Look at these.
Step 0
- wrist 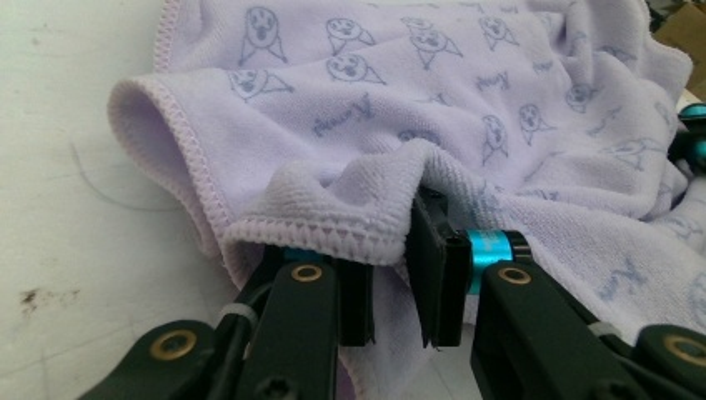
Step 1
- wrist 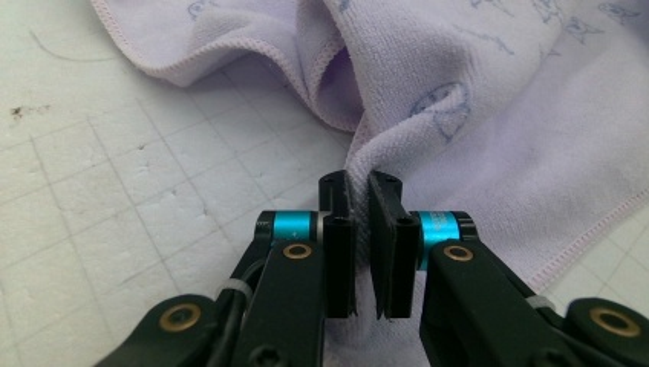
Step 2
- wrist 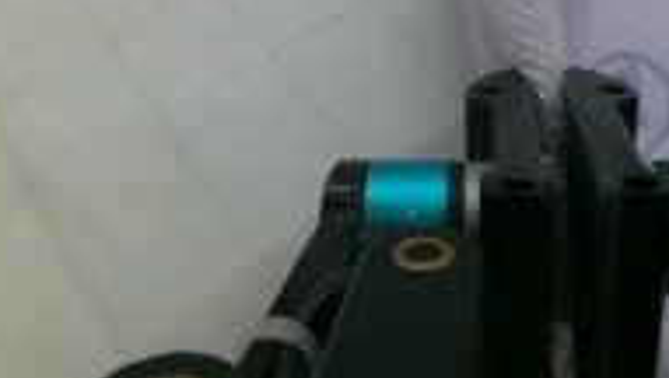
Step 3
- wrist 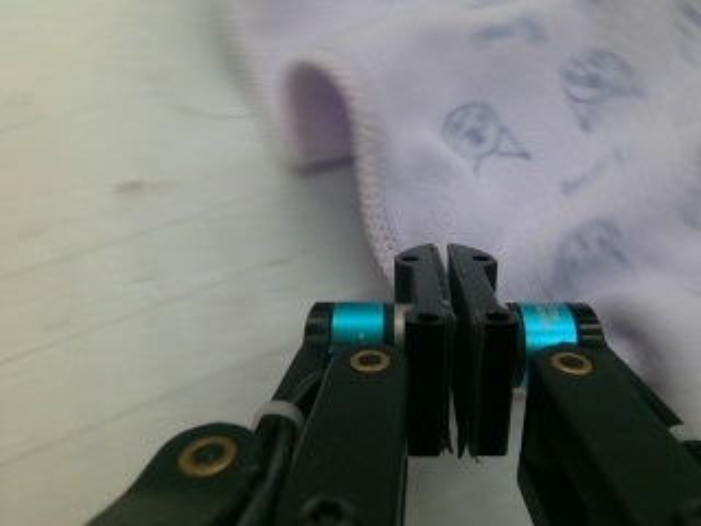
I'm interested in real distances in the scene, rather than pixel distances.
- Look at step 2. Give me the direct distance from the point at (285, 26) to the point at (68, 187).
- 4.1 cm.
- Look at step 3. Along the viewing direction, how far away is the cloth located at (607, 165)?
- 13.0 cm.
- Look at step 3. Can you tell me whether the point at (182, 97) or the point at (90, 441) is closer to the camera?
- The point at (90, 441).
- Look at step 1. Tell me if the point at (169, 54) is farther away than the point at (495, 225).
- Yes.
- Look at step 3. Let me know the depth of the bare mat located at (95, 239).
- 13.6 cm.
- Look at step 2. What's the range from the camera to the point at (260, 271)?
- 11.1 cm.
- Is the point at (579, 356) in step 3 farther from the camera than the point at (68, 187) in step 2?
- No.
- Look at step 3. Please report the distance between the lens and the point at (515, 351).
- 7.2 cm.
